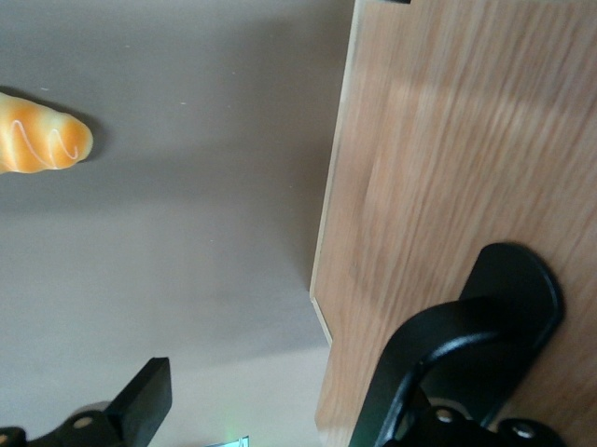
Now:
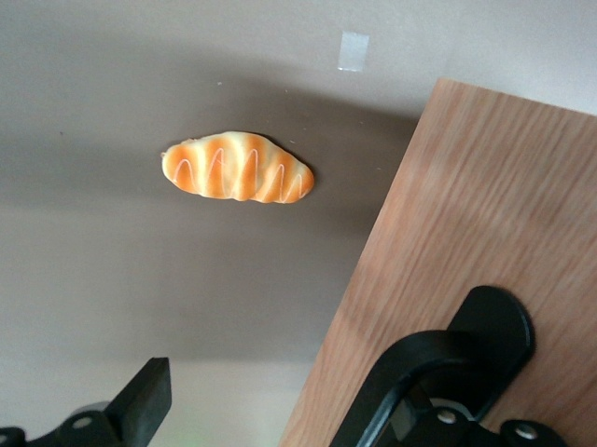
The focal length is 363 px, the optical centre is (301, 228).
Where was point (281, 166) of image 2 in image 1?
[16, 122]
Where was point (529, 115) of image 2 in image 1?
moved
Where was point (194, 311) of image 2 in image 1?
[35, 307]
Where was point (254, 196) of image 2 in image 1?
[6, 168]
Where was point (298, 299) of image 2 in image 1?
[155, 274]
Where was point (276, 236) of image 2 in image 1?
[89, 208]
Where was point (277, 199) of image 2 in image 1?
[43, 166]
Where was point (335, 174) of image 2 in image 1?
[126, 121]
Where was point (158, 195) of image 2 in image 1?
out of view
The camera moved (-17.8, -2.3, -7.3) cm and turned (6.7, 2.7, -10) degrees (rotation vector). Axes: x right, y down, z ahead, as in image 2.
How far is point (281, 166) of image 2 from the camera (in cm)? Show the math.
Match in image 1: (16, 122)
Lens distortion: small
Corrected for the turn = (16, 122) rotated by (-6.7, -2.7, 10) degrees = (18, 115)
Parallax in x = 18 − 281 = -263 px
Pixels from centre = 18 − 301 = -283 px
Depth = (focal length × move right − pixels from centre × move ahead) / parallax = (363 × (-17.8) − (-283) × (-7.3)) / (-263) = (-6461.4 − 2065.9) / (-263) = -8527.3 / (-263) = 32.4 cm
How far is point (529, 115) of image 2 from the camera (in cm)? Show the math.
Match in image 1: it moved, so can't triangulate
Depth ≈ 12.2 cm
